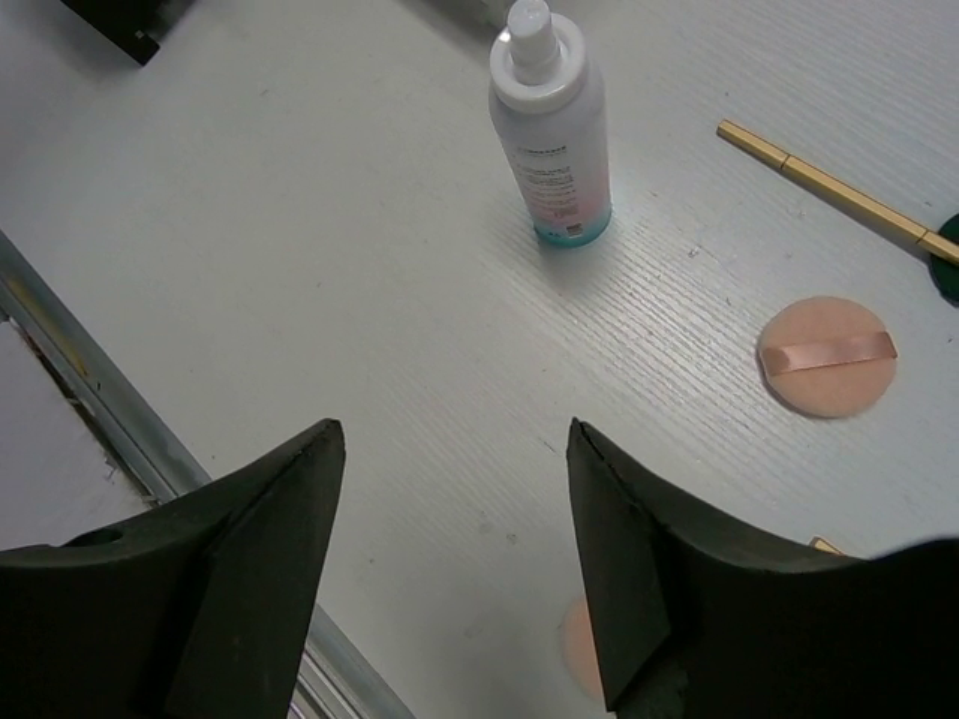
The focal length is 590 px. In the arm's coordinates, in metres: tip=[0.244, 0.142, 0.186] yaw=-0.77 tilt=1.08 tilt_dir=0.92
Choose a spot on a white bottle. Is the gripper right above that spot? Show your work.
White bottle: pixel (547, 96)
Where the gripper would land: (541, 457)
Offset right in the image ≈ 0.022 m
Offset up in the image ≈ 0.117 m
Image right, in the arm's axes = (cos(yaw), sin(yaw)) = (cos(-0.77), sin(-0.77)) = (0.718, -0.696)
Image up, in the arm's axes = (-sin(yaw), cos(yaw)) = (0.696, 0.718)
Move = offset right × image right + offset up × image up = 0.022 × (0.718, -0.696) + 0.117 × (0.696, 0.718) = (0.097, 0.069) m
Goal = tip + move = (0.244, 0.142) + (0.097, 0.069) = (0.341, 0.211) m
Distance to move = √(0.097² + 0.069²) = 0.119 m
Lined up (within 0.02 m)? 0.119 ≥ 0.02, so no
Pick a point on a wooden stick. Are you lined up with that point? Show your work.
Wooden stick: pixel (811, 179)
Where the gripper would land: (541, 457)
Offset right in the image ≈ 0.143 m
Offset up in the image ≈ 0.140 m
Image right, in the arm's axes = (cos(yaw), sin(yaw)) = (cos(-0.77), sin(-0.77)) = (0.718, -0.696)
Image up, in the arm's axes = (-sin(yaw), cos(yaw)) = (0.696, 0.718)
Move = offset right × image right + offset up × image up = 0.143 × (0.718, -0.696) + 0.140 × (0.696, 0.718) = (0.200, 0.001) m
Goal = tip + move = (0.244, 0.142) + (0.200, 0.001) = (0.444, 0.143) m
Distance to move = √(0.200² + 0.001²) = 0.200 m
Lined up (within 0.02 m)? 0.200 ≥ 0.02, so no
